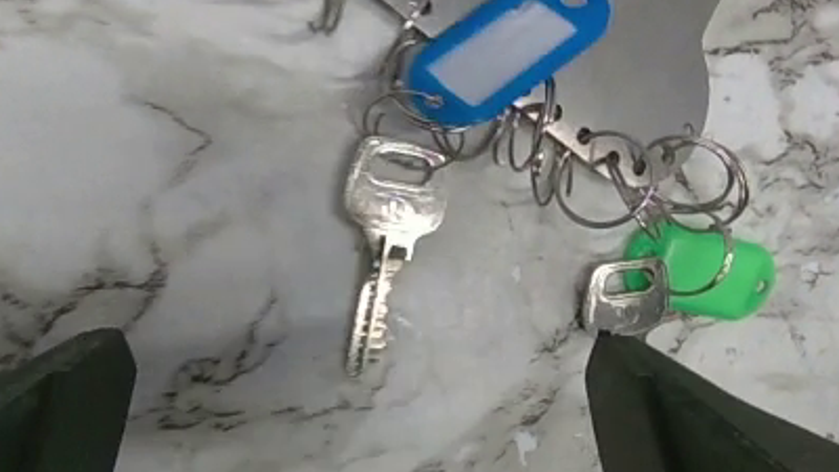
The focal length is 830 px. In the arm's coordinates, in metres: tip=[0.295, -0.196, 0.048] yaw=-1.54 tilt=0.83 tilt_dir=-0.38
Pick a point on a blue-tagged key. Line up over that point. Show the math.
Blue-tagged key: at (510, 45)
Spot straight below the gripper: (306, 320)
Gap right in the picture ≈ 0.039 m
Gap up in the picture ≈ 0.058 m
Picture right, in the arm's axes = (cos(yaw), sin(yaw)) = (cos(-1.54), sin(-1.54)) = (0.031, -1.000)
Picture up, in the arm's axes = (-sin(yaw), cos(yaw)) = (1.000, 0.031)
Move = gap right × picture right + gap up × picture up = 0.039 × (0.031, -1.000) + 0.058 × (1.000, 0.031) = (0.059, -0.037) m
Target = tip + move = (0.295, -0.196) + (0.059, -0.037) = (0.354, -0.233) m
Length of the move = √(0.059² + (-0.037)²) = 0.070 m
Lined up before the move (within 0.02 m)? 0.070 ≥ 0.02, so no
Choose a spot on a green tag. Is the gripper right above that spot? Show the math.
Green tag: at (693, 259)
Spot straight below the gripper: (306, 320)
Gap right in the picture ≈ 0.100 m
Gap up in the picture ≈ 0.008 m
Picture right, in the arm's axes = (cos(yaw), sin(yaw)) = (cos(-1.54), sin(-1.54)) = (0.031, -1.000)
Picture up, in the arm's axes = (-sin(yaw), cos(yaw)) = (1.000, 0.031)
Move = gap right × picture right + gap up × picture up = 0.100 × (0.031, -1.000) + 0.008 × (1.000, 0.031) = (0.011, -0.100) m
Target = tip + move = (0.295, -0.196) + (0.011, -0.100) = (0.306, -0.296) m
Length of the move = √(0.011² + (-0.100)²) = 0.101 m
Lined up (within 0.02 m)? 0.101 ≥ 0.02, so no
